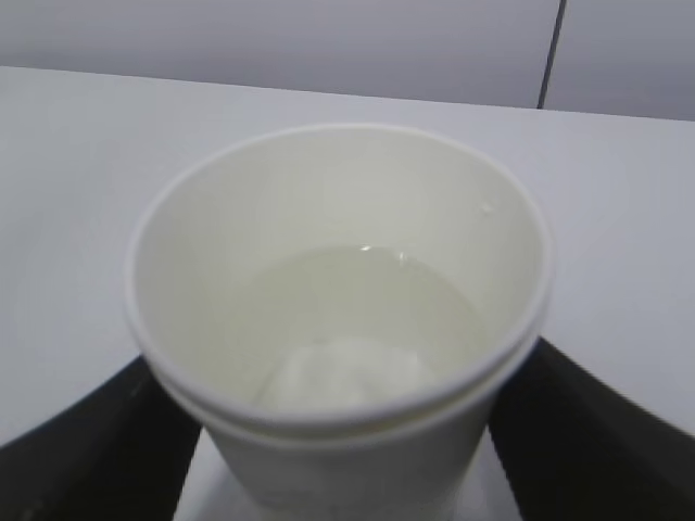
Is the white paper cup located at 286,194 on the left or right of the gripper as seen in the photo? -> Left
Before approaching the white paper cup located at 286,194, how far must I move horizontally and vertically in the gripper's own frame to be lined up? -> Left 0.5 inches; up 1.3 inches
